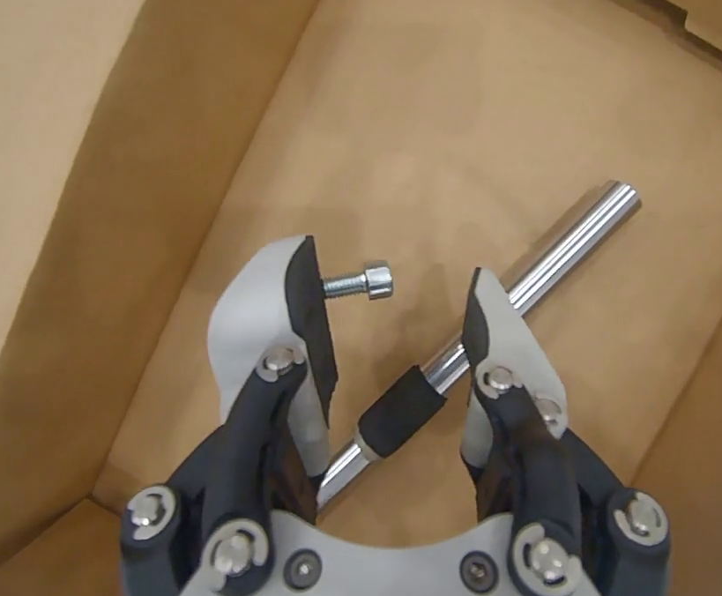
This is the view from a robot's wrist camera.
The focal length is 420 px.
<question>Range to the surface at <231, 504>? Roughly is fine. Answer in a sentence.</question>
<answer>In camera coordinates, the surface at <231, 504> has a depth of 7 centimetres.</answer>
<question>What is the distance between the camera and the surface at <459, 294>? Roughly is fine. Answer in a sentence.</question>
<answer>Looking through the camera, the surface at <459, 294> is about 18 centimetres away.</answer>
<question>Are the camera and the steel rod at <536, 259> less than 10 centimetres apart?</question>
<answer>no</answer>
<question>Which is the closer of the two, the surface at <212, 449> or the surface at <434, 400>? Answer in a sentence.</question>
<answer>Looking at the surface at <212, 449> and the surface at <434, 400>, the camera sits closer to the surface at <212, 449>.</answer>
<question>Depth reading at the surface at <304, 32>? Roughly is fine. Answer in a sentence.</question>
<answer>From where the picture was taken, the surface at <304, 32> is about 17 centimetres away.</answer>
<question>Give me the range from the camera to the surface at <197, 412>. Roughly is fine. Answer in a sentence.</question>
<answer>Along the camera's viewing axis, the surface at <197, 412> is 19 centimetres out.</answer>
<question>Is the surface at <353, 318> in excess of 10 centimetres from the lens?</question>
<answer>yes</answer>
